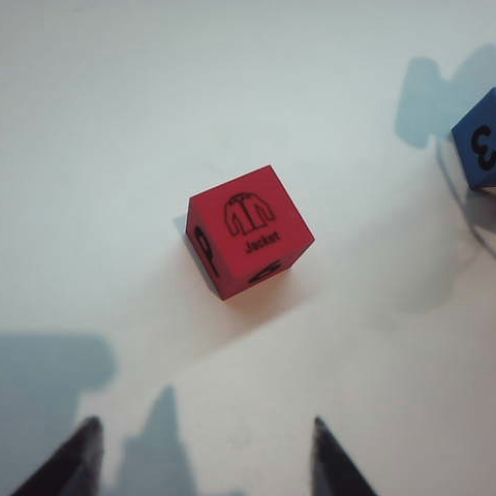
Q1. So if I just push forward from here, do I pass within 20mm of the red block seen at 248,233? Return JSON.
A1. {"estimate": false}

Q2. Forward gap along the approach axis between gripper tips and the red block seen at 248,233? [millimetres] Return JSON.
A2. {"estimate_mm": 157}

